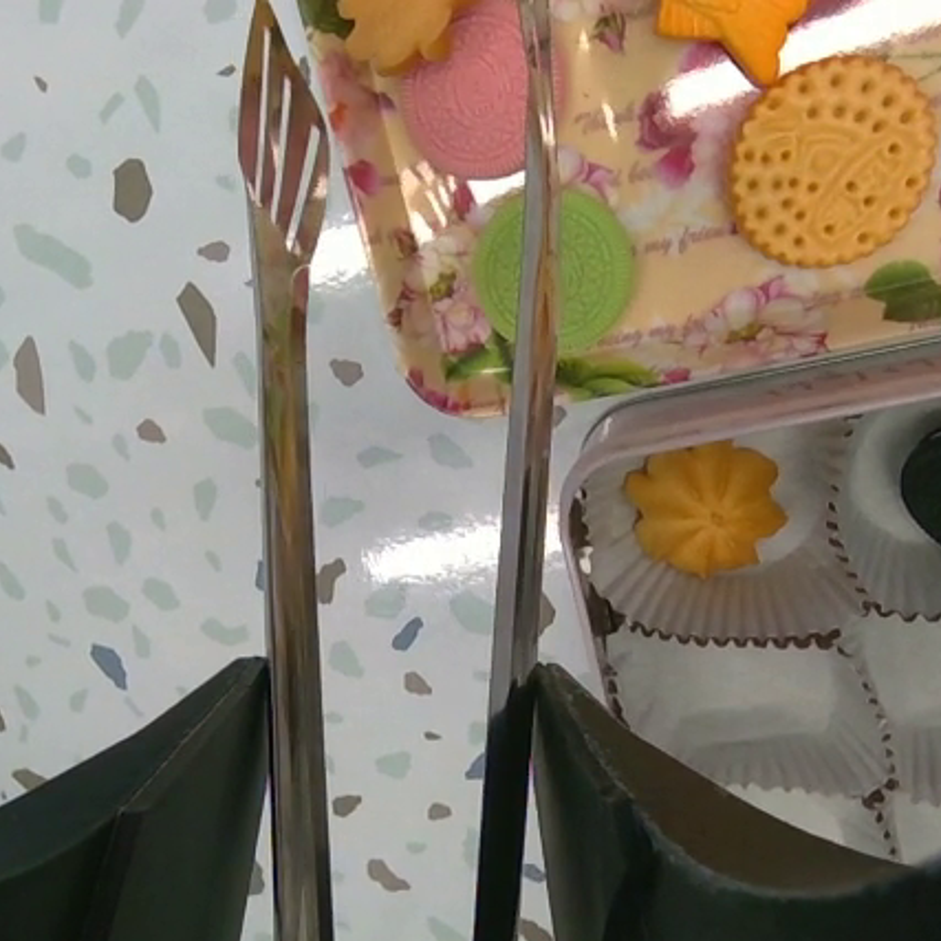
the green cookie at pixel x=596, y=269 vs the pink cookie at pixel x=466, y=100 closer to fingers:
The green cookie
